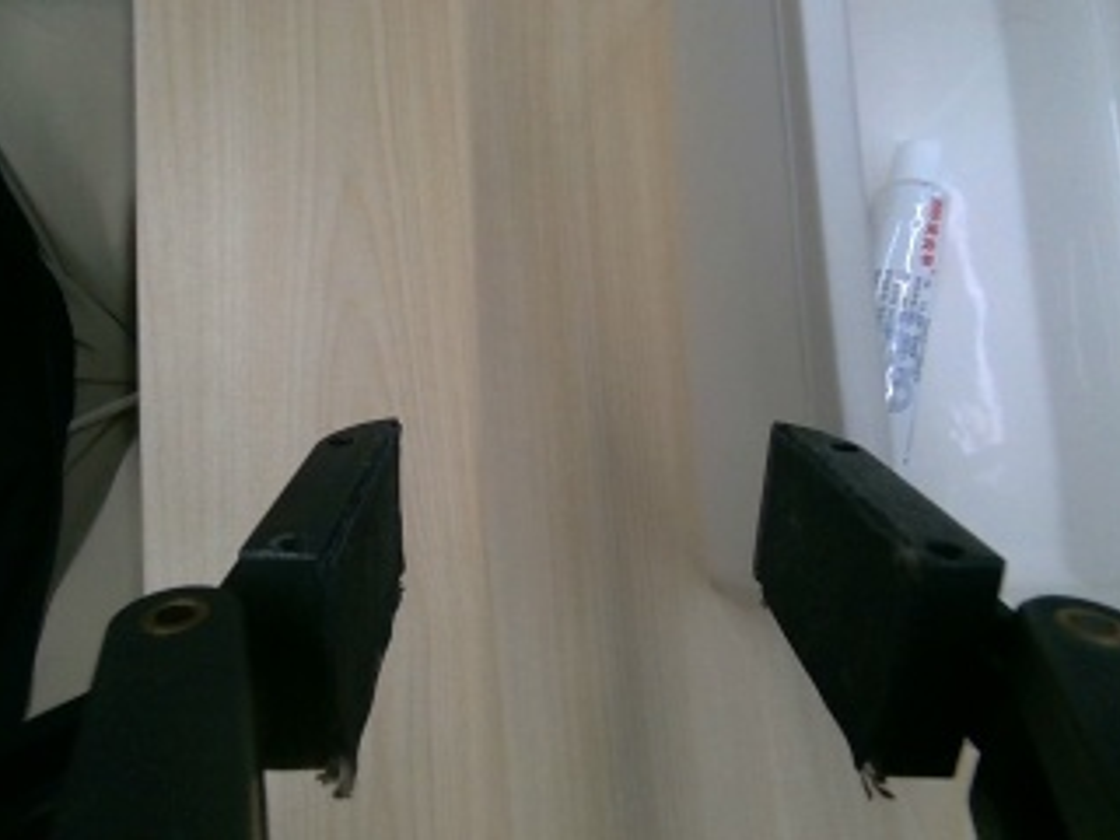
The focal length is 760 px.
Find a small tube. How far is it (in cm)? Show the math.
Location: (908, 278)
Endpoints: (908, 145), (908, 453)
Size in the image = 453 − 145 = 308 px
True size ≈ 10.6 cm
Depth = focal length × true size / size in the image = 760 × 10.6 / 308 = 26.2 cm
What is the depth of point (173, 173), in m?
0.244
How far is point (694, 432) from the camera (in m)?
0.242
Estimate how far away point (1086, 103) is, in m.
0.264
